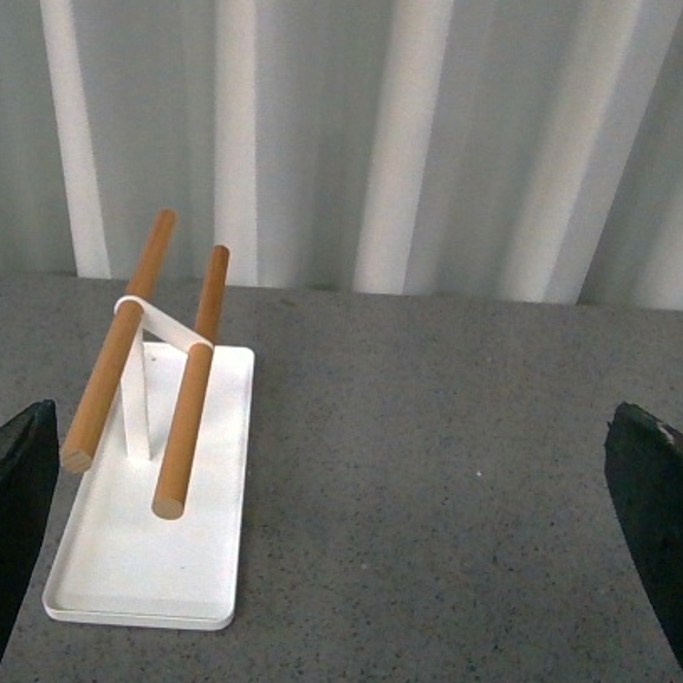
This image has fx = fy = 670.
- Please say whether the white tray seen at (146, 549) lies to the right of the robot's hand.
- nope
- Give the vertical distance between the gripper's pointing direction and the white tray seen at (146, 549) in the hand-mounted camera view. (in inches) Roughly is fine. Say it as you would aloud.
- eleven inches down
